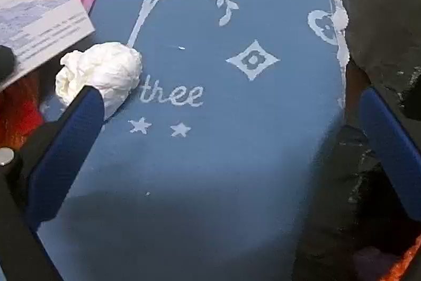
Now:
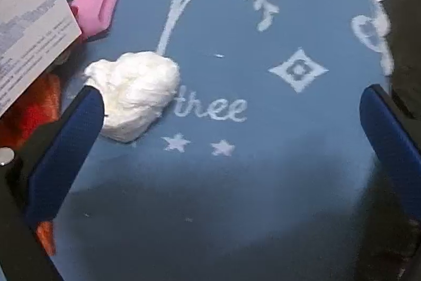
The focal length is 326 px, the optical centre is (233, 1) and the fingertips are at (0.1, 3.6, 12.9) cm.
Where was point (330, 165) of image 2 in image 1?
[279, 148]
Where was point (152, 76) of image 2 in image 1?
[115, 62]
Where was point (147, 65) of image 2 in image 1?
[112, 53]
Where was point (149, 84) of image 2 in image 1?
[112, 68]
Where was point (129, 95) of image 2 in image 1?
[95, 78]
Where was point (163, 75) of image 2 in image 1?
[125, 61]
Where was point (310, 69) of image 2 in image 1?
[263, 59]
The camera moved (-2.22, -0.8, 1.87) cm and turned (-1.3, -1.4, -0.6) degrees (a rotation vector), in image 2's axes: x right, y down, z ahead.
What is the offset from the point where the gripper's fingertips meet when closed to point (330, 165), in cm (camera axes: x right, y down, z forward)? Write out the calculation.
Match in image 1: (279, 148)
Lens distortion: too large to triangulate
Depth ~ 14.7 cm
Right of the camera ~ 5.0 cm
Down from the camera ~ 8.5 cm
Offset = (right, down, depth) - fingertips = (5.0, 8.5, 14.7) - (0.1, 3.6, 12.9) = (4.9, 4.9, 1.8) cm
Between the fingers? no
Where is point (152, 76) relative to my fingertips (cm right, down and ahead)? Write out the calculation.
Match in image 1: (115, 62)
Lens distortion: too large to triangulate
Depth ~ 16.4 cm
Right of the camera ~ -4.3 cm
Down from the camera ~ 3.9 cm
Offset = (right, down, depth) - fingertips = (-4.3, 3.9, 16.4) - (0.1, 3.6, 12.9) = (-4.4, 0.3, 3.5) cm
Between the fingers? no
